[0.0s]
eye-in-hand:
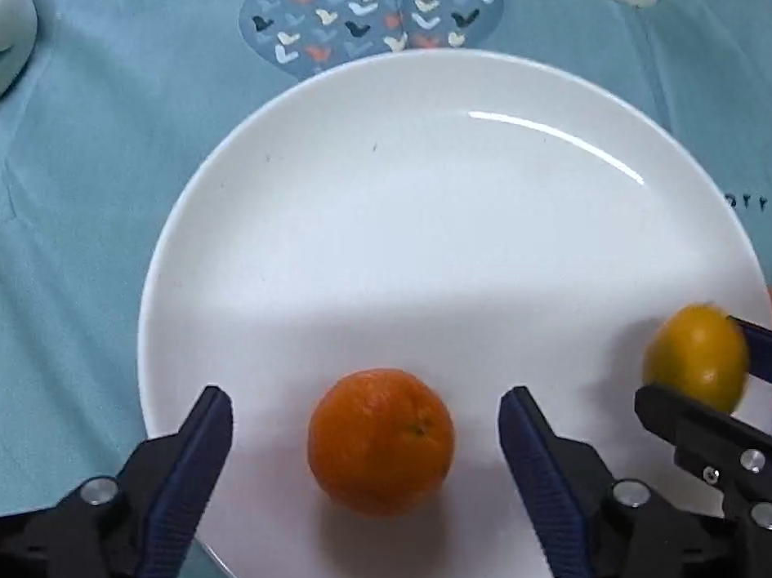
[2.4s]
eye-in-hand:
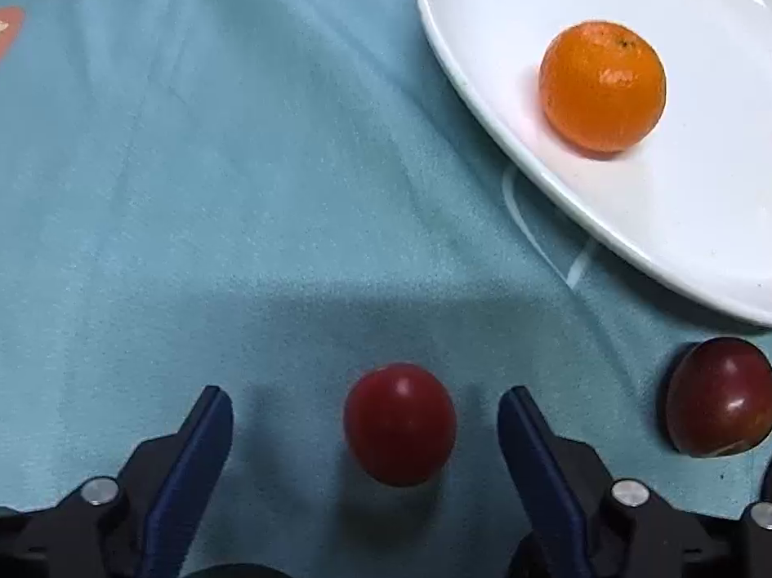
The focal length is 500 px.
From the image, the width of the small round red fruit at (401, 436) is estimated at 28 mm.
